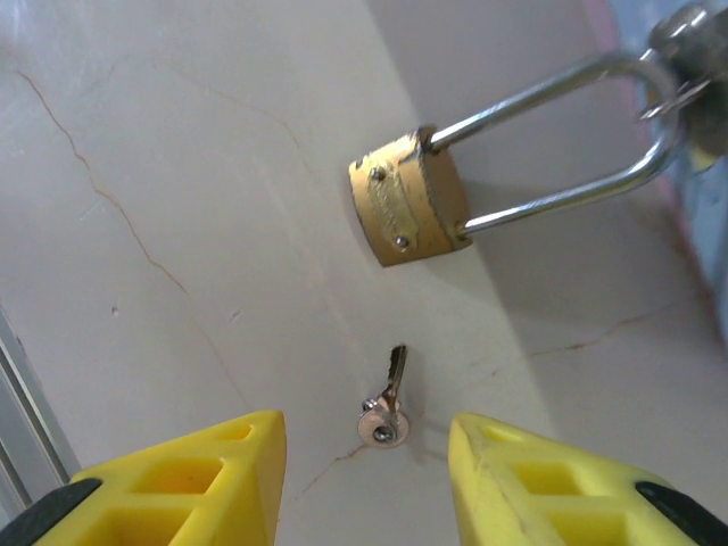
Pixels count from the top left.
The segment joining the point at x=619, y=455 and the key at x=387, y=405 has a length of 66 millimeters.
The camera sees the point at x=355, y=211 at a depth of 130 millimeters.
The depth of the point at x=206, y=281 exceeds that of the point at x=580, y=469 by 80 millimeters.
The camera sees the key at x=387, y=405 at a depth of 139 millimeters.
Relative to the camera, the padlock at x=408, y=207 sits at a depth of 106 millimeters.
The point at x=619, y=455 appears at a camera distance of 123 millimeters.
